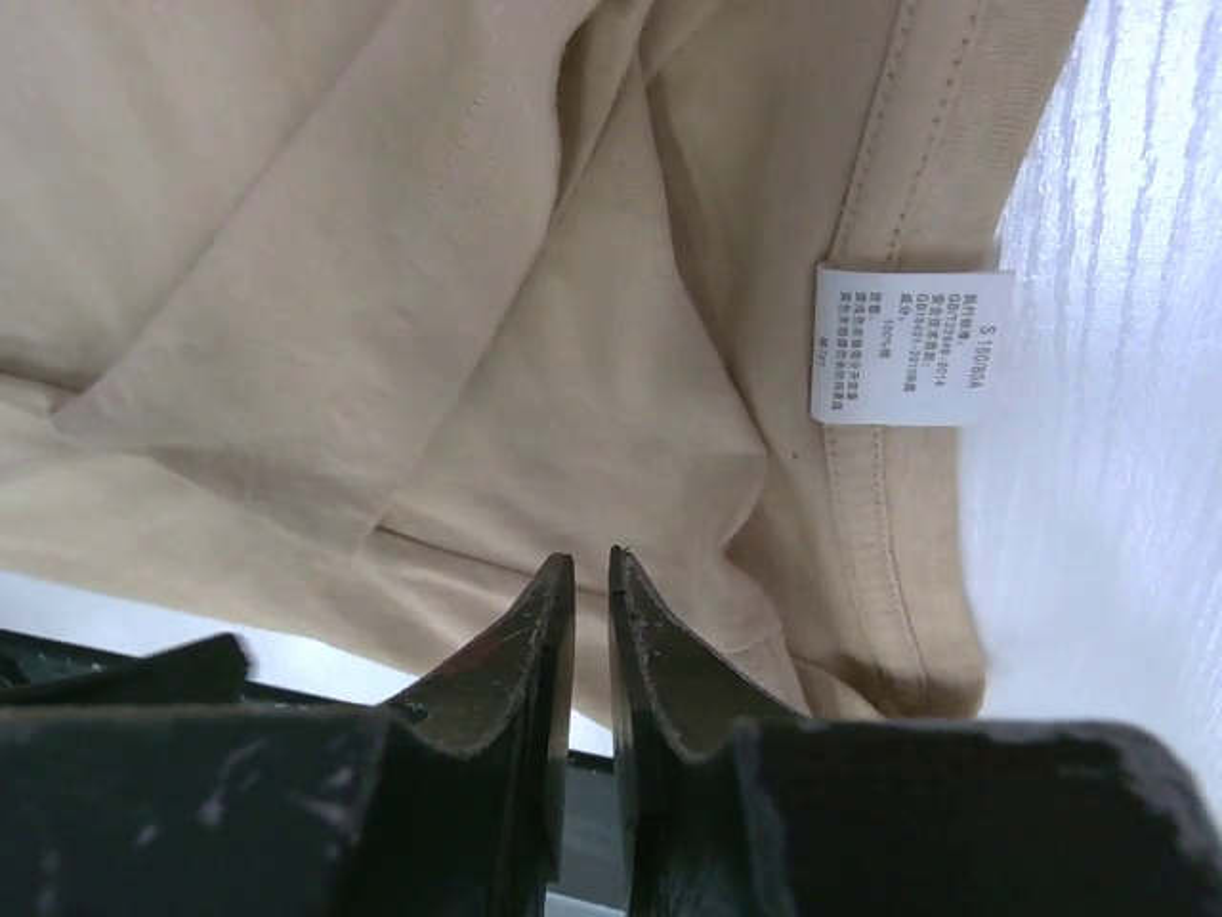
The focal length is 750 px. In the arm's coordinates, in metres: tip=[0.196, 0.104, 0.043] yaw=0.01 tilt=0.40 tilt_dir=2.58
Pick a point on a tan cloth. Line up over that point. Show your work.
Tan cloth: pixel (401, 300)
Where the gripper would land: (636, 478)
Offset right in the picture ≈ -0.054 m
Offset up in the picture ≈ 0.036 m
Picture right, in the arm's axes = (cos(yaw), sin(yaw)) = (cos(0.01), sin(0.01)) = (1.000, 0.010)
Picture up, in the arm's axes = (-sin(yaw), cos(yaw)) = (-0.010, 1.000)
Move = offset right * picture right + offset up * picture up = -0.054 * (1.000, 0.010) + 0.036 * (-0.010, 1.000) = (-0.054, 0.035) m
New position = tip + move = (0.196, 0.104) + (-0.054, 0.035) = (0.142, 0.139) m
Length of the move = sqrt((-0.054)^2 + 0.035^2) = 0.064 m
Lined up before moving (within 0.02 m)? 0.064 >= 0.02, so no
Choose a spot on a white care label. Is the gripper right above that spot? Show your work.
White care label: pixel (905, 342)
Where the gripper would land: (636, 478)
Offset right in the picture ≈ 0.048 m
Offset up in the picture ≈ 0.046 m
Picture right, in the arm's axes = (cos(yaw), sin(yaw)) = (cos(0.01), sin(0.01)) = (1.000, 0.010)
Picture up, in the arm's axes = (-sin(yaw), cos(yaw)) = (-0.010, 1.000)
Move = offset right * picture right + offset up * picture up = 0.048 * (1.000, 0.010) + 0.046 * (-0.010, 1.000) = (0.048, 0.046) m
New position = tip + move = (0.196, 0.104) + (0.048, 0.046) = (0.244, 0.150) m
Length of the move = sqrt(0.048^2 + 0.046^2) = 0.066 m
Lined up (within 0.02 m)? 0.066 >= 0.02, so no
